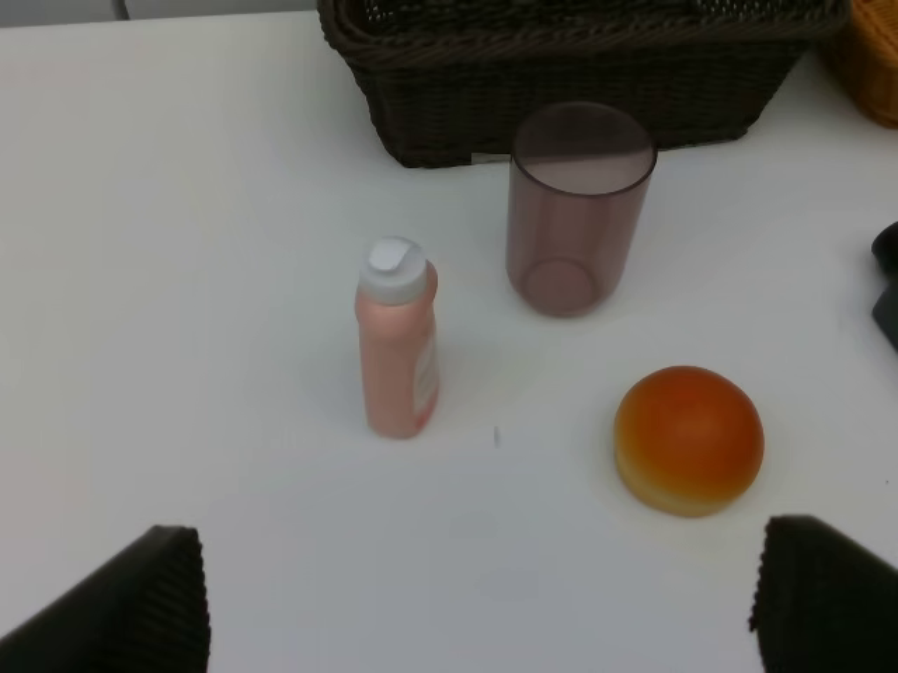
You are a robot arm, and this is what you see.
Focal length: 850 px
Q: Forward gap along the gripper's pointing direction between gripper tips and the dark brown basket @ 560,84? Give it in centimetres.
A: about 40.0 centimetres
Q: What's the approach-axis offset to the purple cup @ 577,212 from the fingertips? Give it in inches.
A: about 10.9 inches
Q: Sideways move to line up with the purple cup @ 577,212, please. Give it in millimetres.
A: right by 53 millimetres
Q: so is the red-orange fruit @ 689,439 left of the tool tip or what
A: no
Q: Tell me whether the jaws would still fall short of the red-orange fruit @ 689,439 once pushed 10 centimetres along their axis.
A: yes
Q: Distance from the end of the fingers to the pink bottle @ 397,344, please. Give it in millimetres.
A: about 233 millimetres
